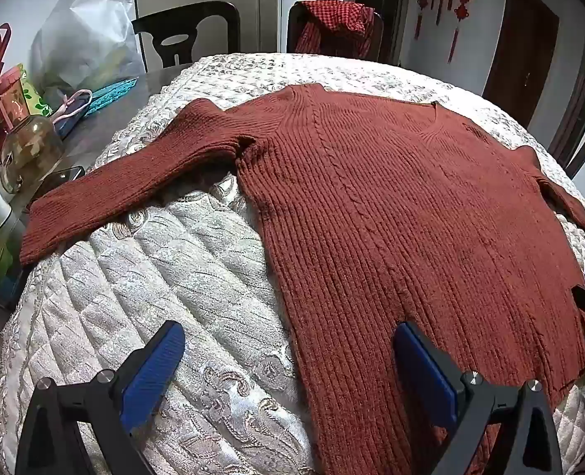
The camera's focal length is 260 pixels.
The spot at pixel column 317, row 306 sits 11 cm from the camera.
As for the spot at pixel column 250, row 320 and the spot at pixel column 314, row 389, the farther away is the spot at pixel column 250, row 320.
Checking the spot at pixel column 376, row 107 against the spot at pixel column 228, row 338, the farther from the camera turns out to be the spot at pixel column 376, row 107.
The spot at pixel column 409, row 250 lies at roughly 13 cm from the camera.
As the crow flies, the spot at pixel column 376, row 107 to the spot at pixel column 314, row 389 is 30 cm.
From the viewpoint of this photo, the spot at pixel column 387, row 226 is 14 cm away.
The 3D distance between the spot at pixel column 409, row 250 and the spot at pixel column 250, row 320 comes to 9 cm.
